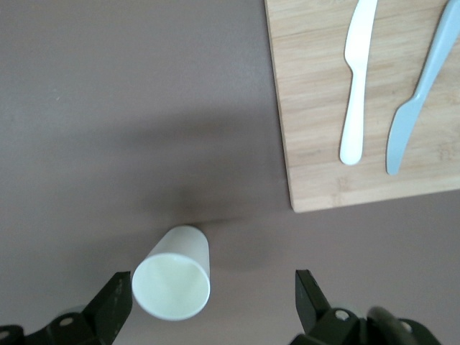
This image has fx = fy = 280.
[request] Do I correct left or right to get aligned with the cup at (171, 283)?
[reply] left
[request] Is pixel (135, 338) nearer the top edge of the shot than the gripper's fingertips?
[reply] no
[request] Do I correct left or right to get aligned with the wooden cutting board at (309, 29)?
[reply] right
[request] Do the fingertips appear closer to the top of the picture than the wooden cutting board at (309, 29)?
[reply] no
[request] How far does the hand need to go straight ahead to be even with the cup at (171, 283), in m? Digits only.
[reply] 0.145
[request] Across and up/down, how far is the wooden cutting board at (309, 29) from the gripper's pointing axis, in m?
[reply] right: 0.087, up: 0.186
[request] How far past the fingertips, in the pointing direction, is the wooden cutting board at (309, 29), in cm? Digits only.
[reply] 12.4
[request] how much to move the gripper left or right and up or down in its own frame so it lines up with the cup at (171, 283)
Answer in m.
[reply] left: 0.057, down: 0.083
